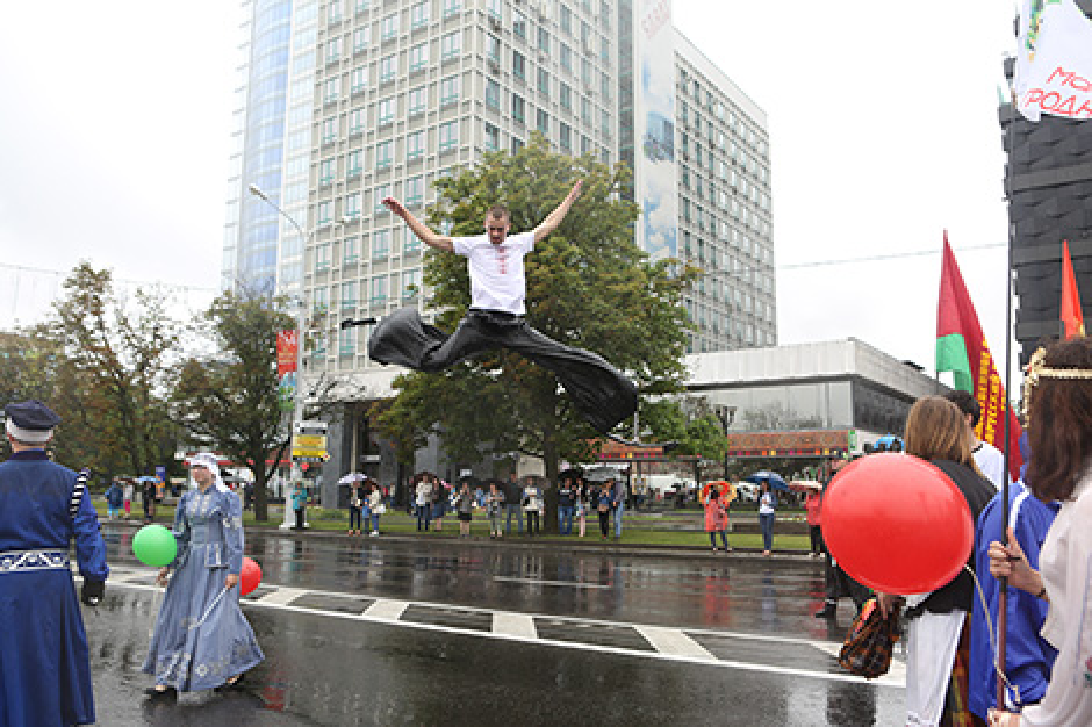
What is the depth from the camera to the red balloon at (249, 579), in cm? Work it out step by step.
Edge pixels: (249, 557), (245, 596)
Physical size across the view: about 41.1 cm
Apparent size = sqrt((249 - 245)^2 + (596 - 557)^2) = 39 px
Focal length: about 780 px
Depth = focal length * physical size / apparent size = 780 * 41.1 / 39 = 822.0 cm
